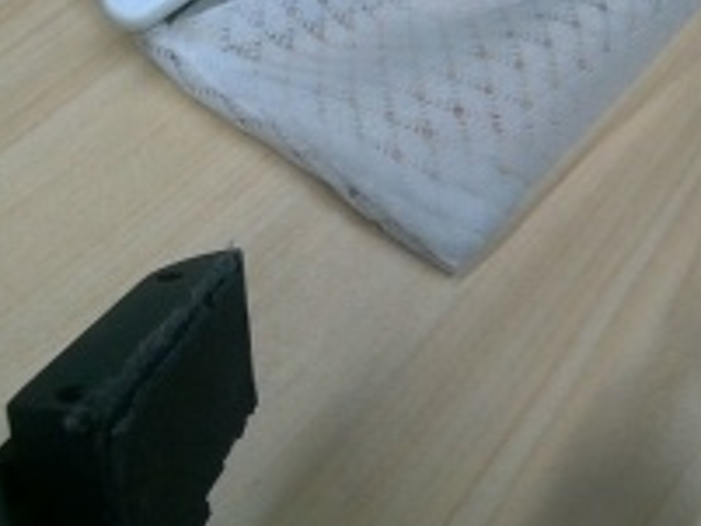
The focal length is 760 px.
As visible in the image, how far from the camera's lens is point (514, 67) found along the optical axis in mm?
153

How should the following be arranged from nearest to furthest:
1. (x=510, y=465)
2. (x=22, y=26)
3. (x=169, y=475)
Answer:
(x=169, y=475) → (x=510, y=465) → (x=22, y=26)

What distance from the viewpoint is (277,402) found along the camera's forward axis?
0.413 feet

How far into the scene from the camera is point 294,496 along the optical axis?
119mm

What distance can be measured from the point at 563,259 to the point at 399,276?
0.030 metres

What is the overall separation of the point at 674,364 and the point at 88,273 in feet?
0.334

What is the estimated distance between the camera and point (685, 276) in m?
0.131

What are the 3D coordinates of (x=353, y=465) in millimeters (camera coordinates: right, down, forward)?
(1, 32, 121)

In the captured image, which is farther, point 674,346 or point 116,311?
point 674,346

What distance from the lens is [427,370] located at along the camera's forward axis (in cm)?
12.6

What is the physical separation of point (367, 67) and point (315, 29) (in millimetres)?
15

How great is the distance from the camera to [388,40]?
0.157m

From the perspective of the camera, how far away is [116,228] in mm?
142

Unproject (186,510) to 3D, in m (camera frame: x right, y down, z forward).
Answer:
(-0.015, 0.023, 0.076)

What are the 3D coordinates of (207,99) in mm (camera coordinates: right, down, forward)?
(-27, -32, 151)

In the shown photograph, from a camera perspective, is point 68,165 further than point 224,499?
Yes

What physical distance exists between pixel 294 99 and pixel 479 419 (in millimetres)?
71

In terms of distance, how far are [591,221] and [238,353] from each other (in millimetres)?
78

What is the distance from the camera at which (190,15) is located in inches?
6.13

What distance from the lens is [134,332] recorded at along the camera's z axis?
2.84 inches

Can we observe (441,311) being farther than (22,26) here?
No

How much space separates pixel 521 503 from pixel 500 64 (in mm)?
87

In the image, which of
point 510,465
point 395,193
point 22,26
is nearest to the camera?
point 510,465
